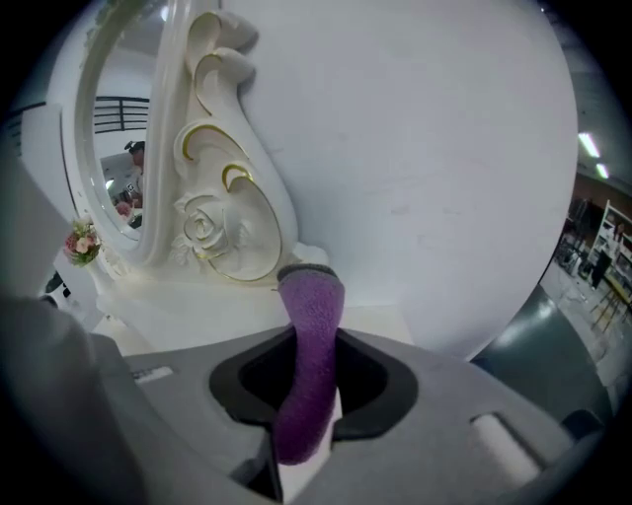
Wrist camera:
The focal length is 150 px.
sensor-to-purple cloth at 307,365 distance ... 3.1in.
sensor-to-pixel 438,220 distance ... 6.1in.
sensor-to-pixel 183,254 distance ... 7.2in.
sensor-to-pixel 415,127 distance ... 4.3in.
